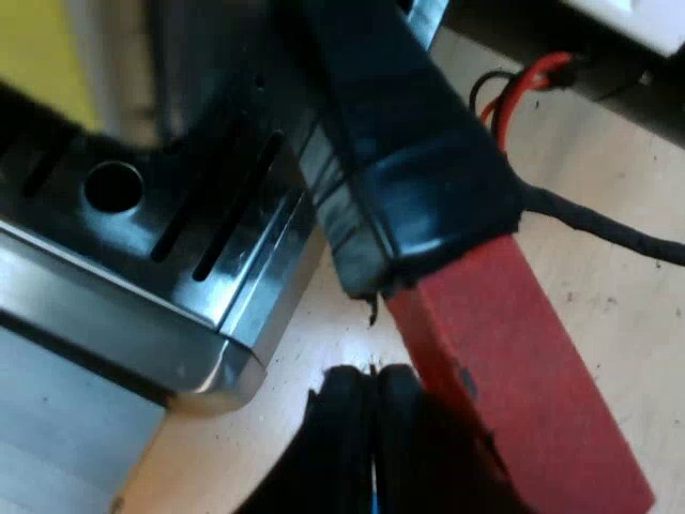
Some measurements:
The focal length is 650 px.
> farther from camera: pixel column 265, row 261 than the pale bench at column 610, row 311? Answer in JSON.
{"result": false}
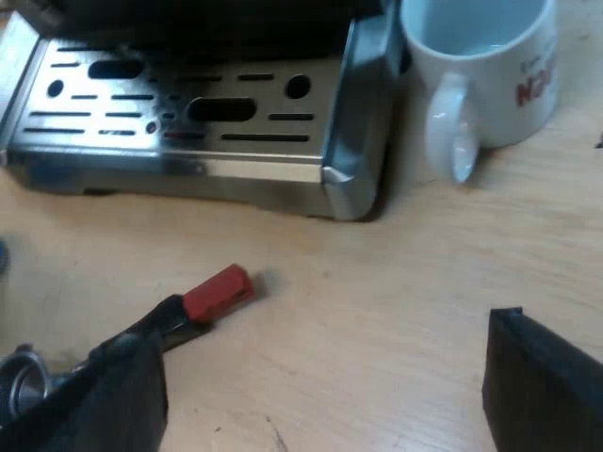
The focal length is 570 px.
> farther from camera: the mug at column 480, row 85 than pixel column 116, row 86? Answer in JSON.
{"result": false}
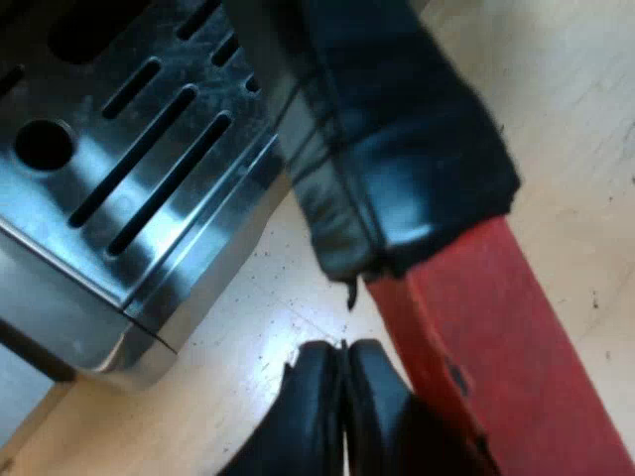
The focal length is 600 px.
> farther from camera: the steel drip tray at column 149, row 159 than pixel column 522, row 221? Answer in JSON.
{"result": false}
